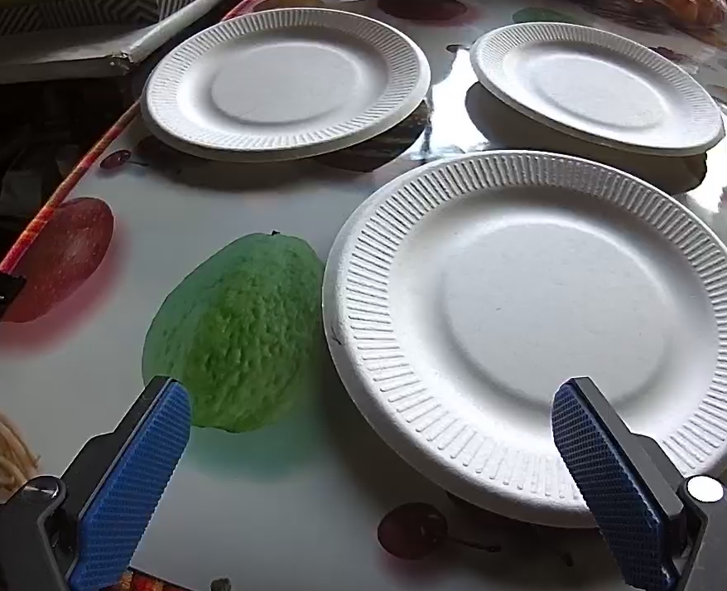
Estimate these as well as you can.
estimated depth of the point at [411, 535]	0.13 m
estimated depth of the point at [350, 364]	0.16 m
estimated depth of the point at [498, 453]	0.14 m
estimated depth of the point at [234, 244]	0.21 m
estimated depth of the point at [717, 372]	0.15 m
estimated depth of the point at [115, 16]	0.41 m
